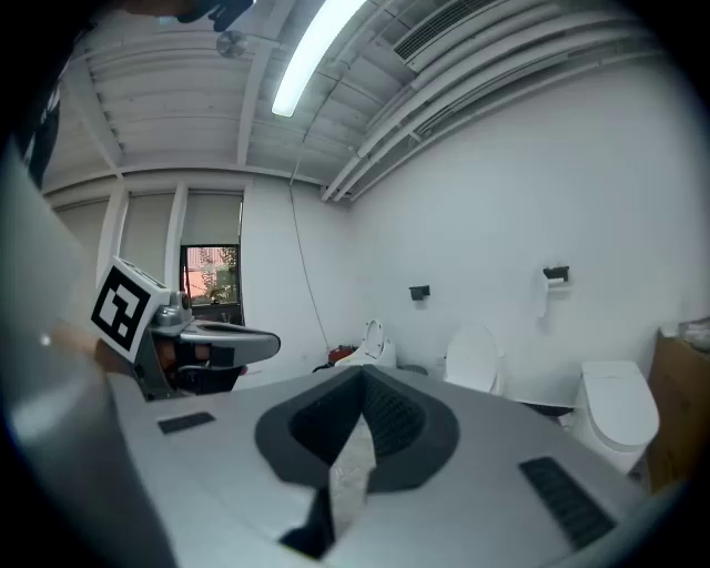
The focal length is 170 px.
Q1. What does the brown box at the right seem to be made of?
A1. It seems to be made of cardboard.

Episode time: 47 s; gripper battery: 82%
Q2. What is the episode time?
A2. 47 s

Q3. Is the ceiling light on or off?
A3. On

Q4. Find out if the spot at (308, 283) is farther than 1 metre from the camera
A4. yes

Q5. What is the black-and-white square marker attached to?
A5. The other gripper, at the left

Q6. quick q: the spot at (476, 212) farther from cam than the raised lid at (474, 357)?
A6. yes

Q7. Find the real distance, not the image one, between the spot at (243, 173) and the raised lid at (474, 357). Use a full sentence.
A7. distance from the spot at (243, 173) to the raised lid at (474, 357) is roughly 3.11 metres

Q8. What is the distance between the camera and the spot at (243, 173)? Use a full sentence.
A8. From the viewpoint of this photo, the spot at (243, 173) is 1.74 metres away.

